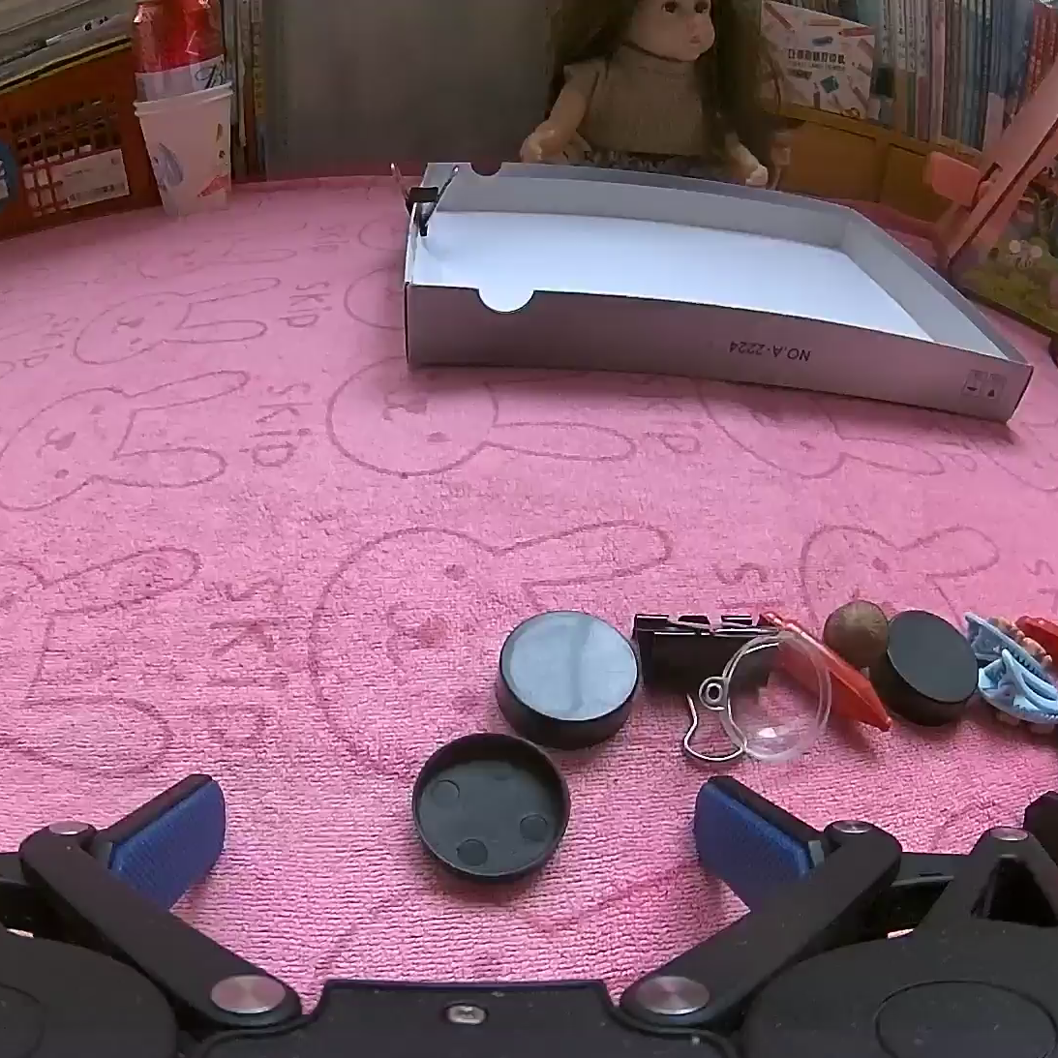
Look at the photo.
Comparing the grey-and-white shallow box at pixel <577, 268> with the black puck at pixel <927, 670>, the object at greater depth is the grey-and-white shallow box.
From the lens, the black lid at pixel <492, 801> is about 0.154 meters away.
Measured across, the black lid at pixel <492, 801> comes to 0.034 meters.
